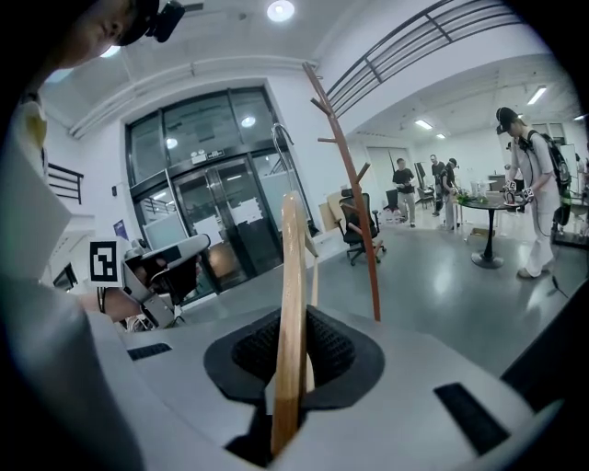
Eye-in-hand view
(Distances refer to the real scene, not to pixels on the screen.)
The spot at column 327, row 168 and the spot at column 229, row 133 are 8 ft apart.
Of the two, the spot at column 322, row 292 and the spot at column 229, row 133, the one nearest the camera is the spot at column 322, row 292.
Relative to the camera, the spot at column 228, row 284 sits at a depth of 9 ft.
The estimated depth of the spot at column 224, row 114 from the camera is 8 ft.
The distance from the spot at column 180, row 161 to the spot at column 224, row 114 is 5 ft.
The distance from the spot at column 313, row 227 to the spot at column 322, row 292 is 5 ft.
